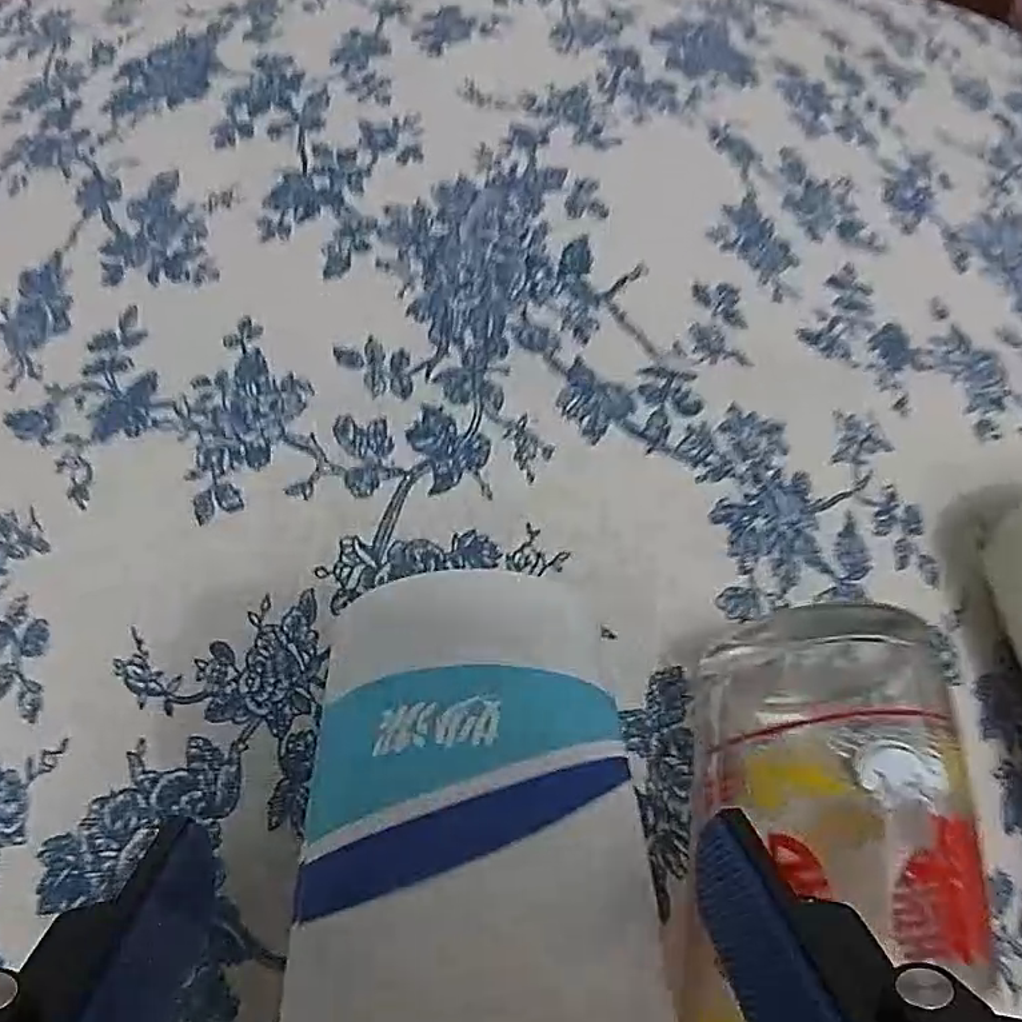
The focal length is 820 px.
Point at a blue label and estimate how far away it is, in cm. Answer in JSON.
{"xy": [416, 733], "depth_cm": 11.8}
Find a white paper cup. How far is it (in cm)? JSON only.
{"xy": [475, 955], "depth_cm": 10.1}
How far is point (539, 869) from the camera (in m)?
0.108
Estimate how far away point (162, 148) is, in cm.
24.4
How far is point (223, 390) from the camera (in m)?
0.204
